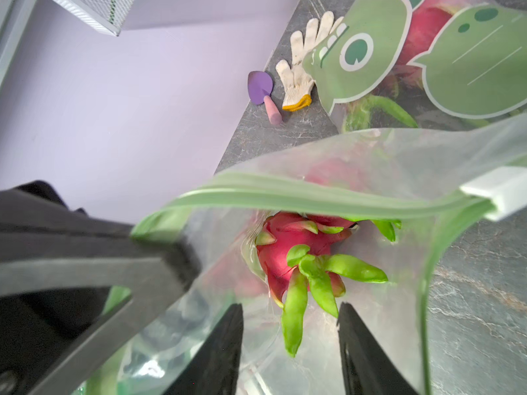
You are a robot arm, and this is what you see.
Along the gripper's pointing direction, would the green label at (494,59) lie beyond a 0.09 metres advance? yes
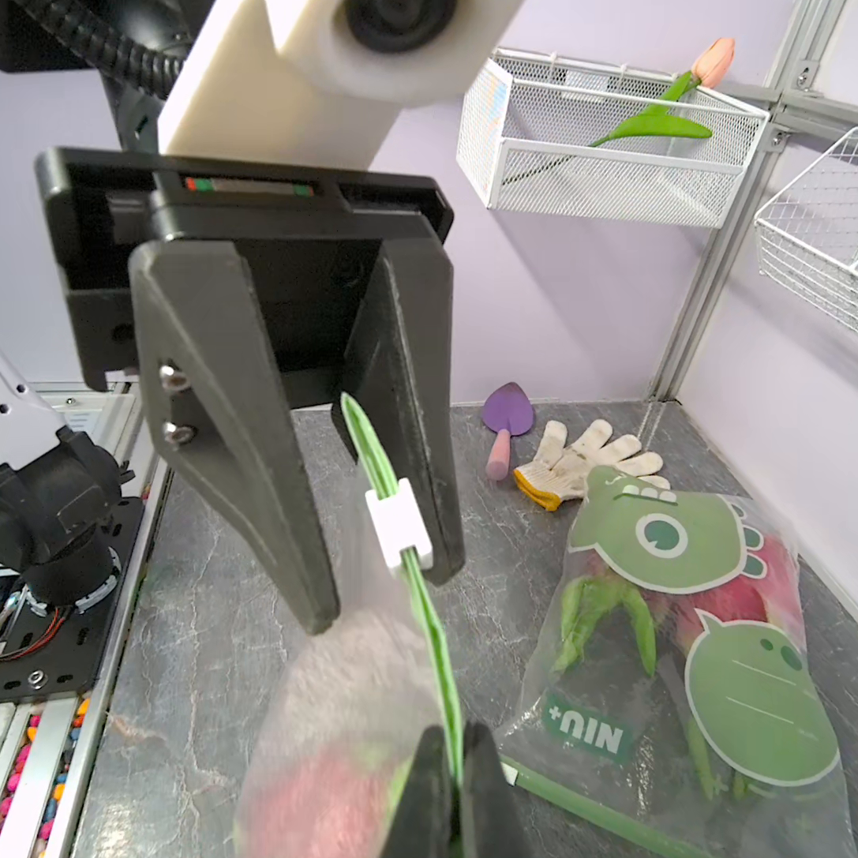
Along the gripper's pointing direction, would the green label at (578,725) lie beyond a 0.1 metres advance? yes
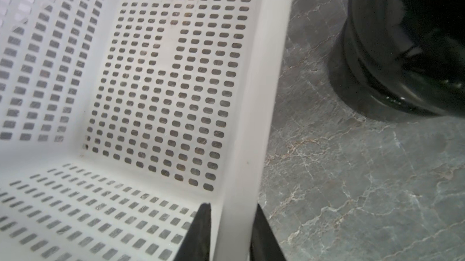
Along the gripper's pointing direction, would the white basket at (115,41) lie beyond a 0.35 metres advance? no
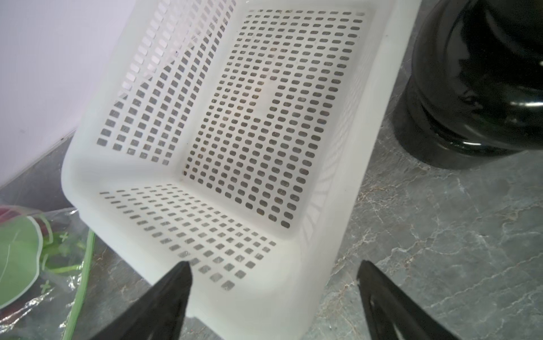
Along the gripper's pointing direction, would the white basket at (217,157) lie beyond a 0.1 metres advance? yes
